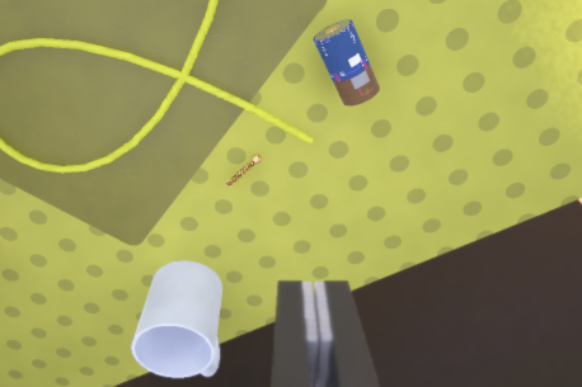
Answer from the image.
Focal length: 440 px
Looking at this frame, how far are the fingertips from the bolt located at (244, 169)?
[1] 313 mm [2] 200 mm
[1]
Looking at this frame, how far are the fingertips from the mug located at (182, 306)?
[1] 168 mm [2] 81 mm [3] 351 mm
[3]
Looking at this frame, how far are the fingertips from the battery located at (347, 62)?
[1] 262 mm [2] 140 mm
[1]
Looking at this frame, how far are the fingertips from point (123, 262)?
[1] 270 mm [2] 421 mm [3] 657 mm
[2]
